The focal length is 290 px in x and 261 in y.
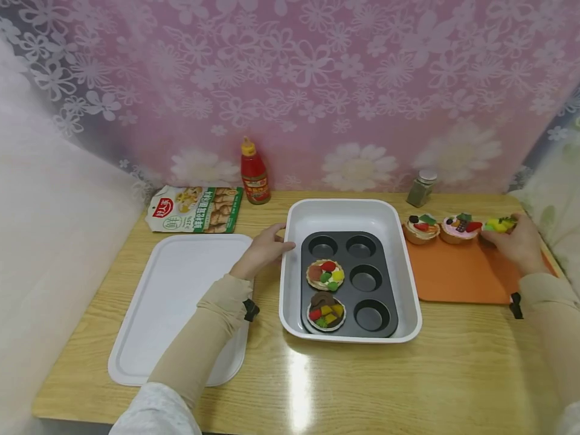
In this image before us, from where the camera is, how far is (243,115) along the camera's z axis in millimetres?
614

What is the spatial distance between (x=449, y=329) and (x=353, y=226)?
11.57 inches

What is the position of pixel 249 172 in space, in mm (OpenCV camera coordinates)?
(-99, -121, 711)

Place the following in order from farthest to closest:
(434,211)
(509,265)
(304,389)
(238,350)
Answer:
(434,211) → (509,265) → (238,350) → (304,389)

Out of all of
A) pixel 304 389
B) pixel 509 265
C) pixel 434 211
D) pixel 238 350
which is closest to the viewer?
pixel 304 389

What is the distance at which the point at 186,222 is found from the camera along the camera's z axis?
29.76 inches

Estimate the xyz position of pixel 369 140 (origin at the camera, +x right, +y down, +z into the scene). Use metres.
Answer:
(0.180, -0.194, 0.653)

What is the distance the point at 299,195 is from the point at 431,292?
432mm

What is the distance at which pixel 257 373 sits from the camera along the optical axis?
516 millimetres

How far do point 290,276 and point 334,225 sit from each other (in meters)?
0.169

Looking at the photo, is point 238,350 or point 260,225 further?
point 260,225

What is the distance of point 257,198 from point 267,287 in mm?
274

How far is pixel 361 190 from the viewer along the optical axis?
80.1 centimetres

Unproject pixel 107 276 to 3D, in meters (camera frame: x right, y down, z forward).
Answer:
(-0.411, 0.147, 0.660)

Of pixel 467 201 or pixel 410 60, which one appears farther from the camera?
pixel 467 201

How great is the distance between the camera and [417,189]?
0.722 metres

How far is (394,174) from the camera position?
74.2 centimetres

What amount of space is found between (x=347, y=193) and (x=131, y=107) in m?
0.568

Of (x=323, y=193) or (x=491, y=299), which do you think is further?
(x=323, y=193)

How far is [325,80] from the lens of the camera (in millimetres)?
528

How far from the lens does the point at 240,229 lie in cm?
74.5

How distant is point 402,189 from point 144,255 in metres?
0.686

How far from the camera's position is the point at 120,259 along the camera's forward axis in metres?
0.692
